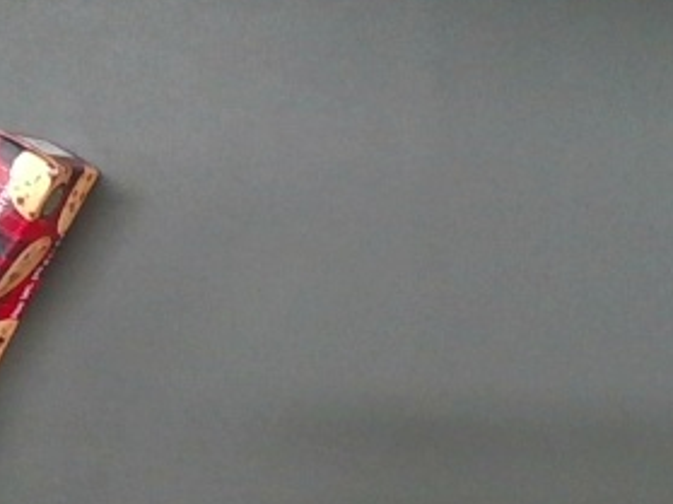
- Compute the norm of the vector from the spot at (471, 107) to the spot at (141, 321). (in metres)
= 0.226
- What depth would a depth sensor at the camera report for the spot at (227, 124)? (in metres)
= 0.538
- Between the spot at (227, 124) and the spot at (97, 358), what's the distance? (in metres)
= 0.155
- what's the real distance the spot at (165, 25) to the spot at (56, 230)
(in metres)
= 0.133
- depth from camera for the spot at (471, 107)
(in metres)
= 0.550
